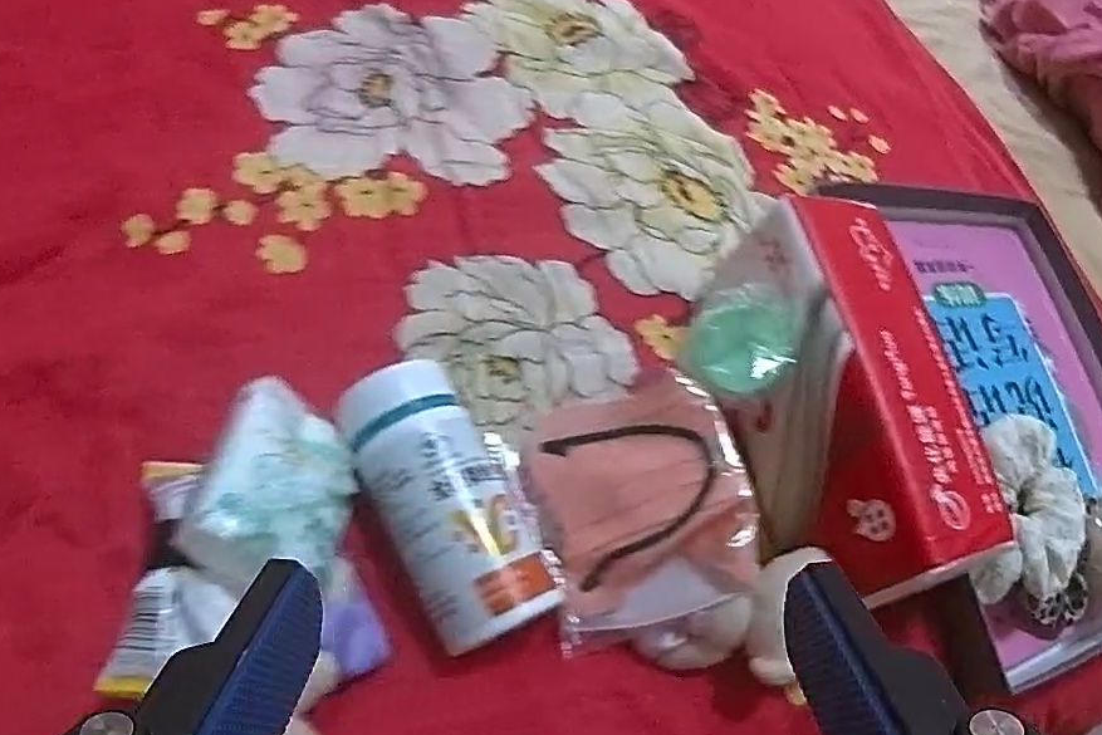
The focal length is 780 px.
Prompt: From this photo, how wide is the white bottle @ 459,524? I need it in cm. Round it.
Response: 5 centimetres

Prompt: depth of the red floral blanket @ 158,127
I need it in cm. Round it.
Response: 36 centimetres

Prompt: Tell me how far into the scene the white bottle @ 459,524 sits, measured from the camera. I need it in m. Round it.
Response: 0.27 metres

